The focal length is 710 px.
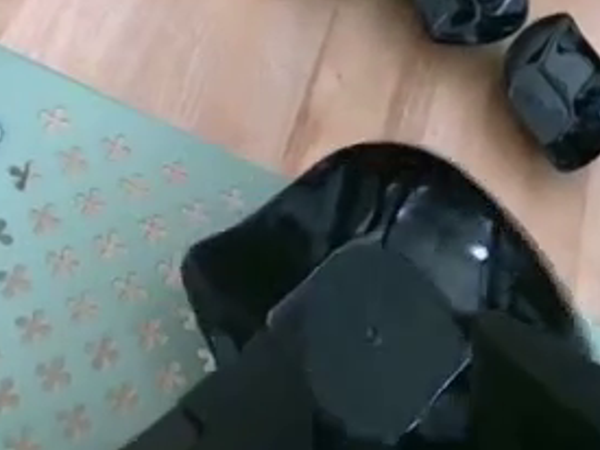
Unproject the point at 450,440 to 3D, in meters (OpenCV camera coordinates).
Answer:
(0.028, 0.039, 0.129)

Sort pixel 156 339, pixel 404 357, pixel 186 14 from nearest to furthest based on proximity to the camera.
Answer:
pixel 404 357 < pixel 156 339 < pixel 186 14

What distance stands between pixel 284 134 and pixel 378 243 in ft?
0.738

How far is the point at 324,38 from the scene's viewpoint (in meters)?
0.386

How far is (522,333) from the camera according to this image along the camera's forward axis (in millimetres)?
95

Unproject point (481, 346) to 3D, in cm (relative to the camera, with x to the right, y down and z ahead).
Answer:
(2.5, 1.7, 9.9)

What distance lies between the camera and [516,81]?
411mm

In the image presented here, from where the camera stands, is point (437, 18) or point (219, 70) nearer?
point (219, 70)

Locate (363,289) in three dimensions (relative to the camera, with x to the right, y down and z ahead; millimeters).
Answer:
(12, 12, 135)

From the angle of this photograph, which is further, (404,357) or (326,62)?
(326,62)

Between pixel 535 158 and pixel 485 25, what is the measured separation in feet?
0.280

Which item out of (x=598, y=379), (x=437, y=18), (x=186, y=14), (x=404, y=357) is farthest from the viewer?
(x=437, y=18)

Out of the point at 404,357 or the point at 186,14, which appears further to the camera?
the point at 186,14

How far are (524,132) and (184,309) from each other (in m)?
0.312

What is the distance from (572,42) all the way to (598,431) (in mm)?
408

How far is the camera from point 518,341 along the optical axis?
0.091 meters

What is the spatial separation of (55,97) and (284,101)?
199 mm

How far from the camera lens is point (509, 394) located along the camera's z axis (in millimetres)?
88

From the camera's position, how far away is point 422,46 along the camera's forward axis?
0.414m

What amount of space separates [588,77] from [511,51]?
0.161 ft

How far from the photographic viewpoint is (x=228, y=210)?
18.5cm

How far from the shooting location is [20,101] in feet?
0.563

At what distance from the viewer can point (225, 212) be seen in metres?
0.184
